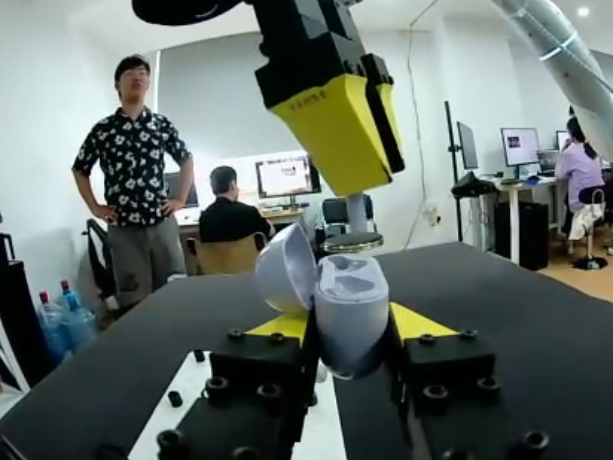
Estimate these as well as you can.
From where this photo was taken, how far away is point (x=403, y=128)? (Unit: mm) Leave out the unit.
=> 2772
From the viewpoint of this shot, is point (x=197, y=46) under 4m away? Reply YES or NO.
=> YES
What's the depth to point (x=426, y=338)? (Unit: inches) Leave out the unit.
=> 3
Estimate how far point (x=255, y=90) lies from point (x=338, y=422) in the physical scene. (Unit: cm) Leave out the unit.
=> 297
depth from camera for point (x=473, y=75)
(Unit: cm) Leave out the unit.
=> 241
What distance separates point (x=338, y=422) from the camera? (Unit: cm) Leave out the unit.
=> 21
